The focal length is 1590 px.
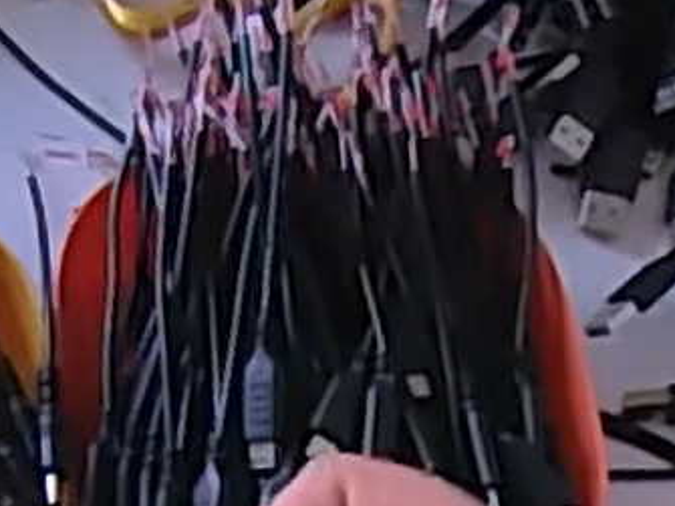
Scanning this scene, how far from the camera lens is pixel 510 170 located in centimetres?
45.0

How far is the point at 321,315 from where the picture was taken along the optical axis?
40.5cm

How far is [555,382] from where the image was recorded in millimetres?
428

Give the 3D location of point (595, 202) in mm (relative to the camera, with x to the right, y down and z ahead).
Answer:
(77, -15, 498)

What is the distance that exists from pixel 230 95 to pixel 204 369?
7.8cm

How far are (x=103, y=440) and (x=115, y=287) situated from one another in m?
0.044

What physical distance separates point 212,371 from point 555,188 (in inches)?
5.93

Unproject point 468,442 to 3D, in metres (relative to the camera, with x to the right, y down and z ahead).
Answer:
(0.031, 0.046, 0.397)

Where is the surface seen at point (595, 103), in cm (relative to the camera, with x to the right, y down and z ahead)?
(7.8, -4.6, 50.2)

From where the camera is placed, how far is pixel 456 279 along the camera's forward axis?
42.6 cm

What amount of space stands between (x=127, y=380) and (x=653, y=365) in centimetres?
15.6

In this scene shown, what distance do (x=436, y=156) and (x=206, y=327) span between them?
3.21 inches

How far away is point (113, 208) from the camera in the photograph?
1.404ft

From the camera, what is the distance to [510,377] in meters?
0.419

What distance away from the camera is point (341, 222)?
421 mm

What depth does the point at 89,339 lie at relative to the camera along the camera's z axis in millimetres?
406

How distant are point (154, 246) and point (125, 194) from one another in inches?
0.84

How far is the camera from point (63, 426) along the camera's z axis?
0.391m
